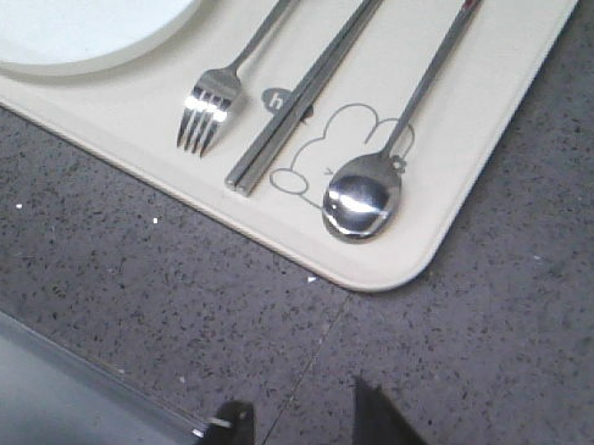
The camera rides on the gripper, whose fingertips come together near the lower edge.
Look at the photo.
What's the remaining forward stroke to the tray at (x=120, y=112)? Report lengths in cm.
25.3 centimeters

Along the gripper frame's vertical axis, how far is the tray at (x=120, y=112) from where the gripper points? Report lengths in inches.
1.5 inches up

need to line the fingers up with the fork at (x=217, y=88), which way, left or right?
left

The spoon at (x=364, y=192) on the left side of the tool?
no

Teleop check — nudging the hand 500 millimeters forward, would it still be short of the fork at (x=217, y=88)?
no

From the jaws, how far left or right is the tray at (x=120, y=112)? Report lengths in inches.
4.1 inches to the left

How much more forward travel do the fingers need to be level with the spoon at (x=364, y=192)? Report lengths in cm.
20.3 centimeters

